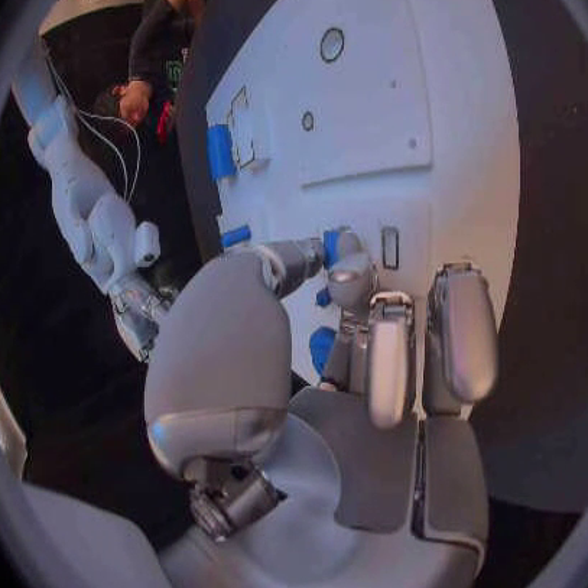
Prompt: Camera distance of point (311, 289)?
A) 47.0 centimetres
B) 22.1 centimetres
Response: B

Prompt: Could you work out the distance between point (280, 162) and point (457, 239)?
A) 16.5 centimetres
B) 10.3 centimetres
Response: A

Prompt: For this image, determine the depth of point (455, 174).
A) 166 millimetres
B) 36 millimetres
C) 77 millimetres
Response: C

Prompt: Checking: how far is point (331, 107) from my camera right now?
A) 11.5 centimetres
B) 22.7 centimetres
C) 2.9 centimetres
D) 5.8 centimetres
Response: A

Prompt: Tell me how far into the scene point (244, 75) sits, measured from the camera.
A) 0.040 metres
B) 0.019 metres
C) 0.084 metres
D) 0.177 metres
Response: D

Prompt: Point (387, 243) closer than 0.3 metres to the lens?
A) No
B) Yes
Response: B

